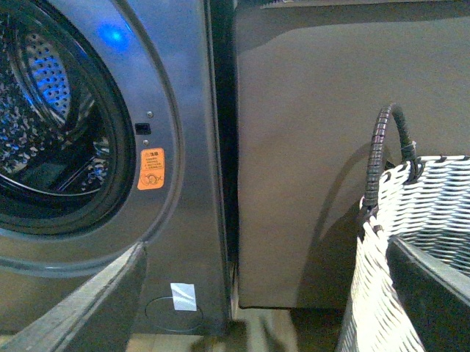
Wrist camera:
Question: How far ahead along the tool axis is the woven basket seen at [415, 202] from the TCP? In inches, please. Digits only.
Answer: 9.3

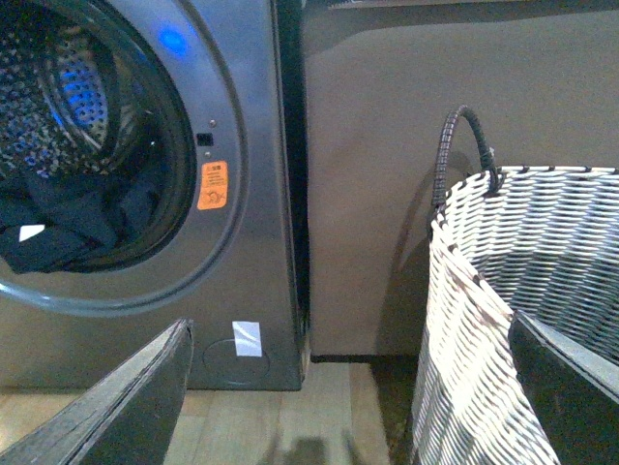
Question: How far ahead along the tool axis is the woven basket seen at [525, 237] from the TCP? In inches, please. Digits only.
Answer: 11.8

